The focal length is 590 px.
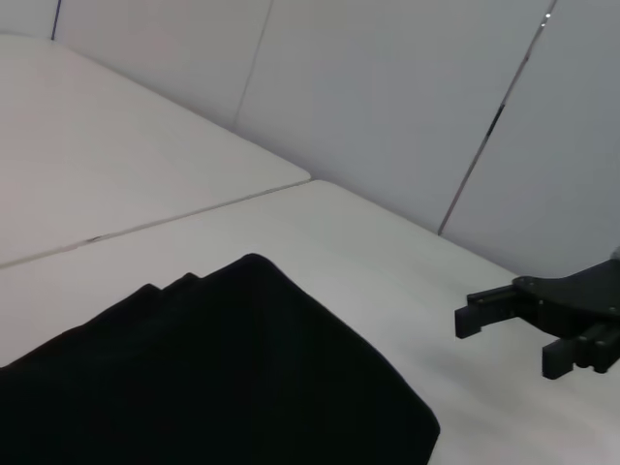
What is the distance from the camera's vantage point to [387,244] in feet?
2.453

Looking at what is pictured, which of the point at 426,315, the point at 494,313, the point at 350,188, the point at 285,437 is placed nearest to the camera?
the point at 285,437

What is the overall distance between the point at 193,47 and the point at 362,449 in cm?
74.4

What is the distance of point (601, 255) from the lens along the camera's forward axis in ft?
2.553

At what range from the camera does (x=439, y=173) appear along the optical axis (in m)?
0.843

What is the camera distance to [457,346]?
0.565 metres

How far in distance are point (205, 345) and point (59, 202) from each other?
22.0cm

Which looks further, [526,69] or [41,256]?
[526,69]

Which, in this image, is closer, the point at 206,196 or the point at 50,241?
the point at 50,241

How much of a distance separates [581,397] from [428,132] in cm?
41.3

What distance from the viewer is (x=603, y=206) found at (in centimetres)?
76.8

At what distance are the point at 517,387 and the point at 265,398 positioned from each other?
260 mm

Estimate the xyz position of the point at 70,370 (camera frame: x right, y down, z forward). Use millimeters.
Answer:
(-136, 79, 349)

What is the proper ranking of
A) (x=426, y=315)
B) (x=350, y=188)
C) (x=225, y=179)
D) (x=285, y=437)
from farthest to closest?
(x=350, y=188), (x=225, y=179), (x=426, y=315), (x=285, y=437)

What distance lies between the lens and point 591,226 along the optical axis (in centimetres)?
77.9

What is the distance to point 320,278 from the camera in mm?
588

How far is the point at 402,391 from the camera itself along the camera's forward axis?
0.445 m

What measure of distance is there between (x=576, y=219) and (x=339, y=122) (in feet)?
1.160

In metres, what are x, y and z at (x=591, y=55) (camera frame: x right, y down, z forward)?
(0.352, -0.221, 0.729)

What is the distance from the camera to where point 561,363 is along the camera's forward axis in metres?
0.366

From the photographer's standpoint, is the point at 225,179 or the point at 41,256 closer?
the point at 41,256

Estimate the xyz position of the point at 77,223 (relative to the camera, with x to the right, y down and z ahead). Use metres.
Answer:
(-0.194, -0.011, 0.513)

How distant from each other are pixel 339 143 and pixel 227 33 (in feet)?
0.801
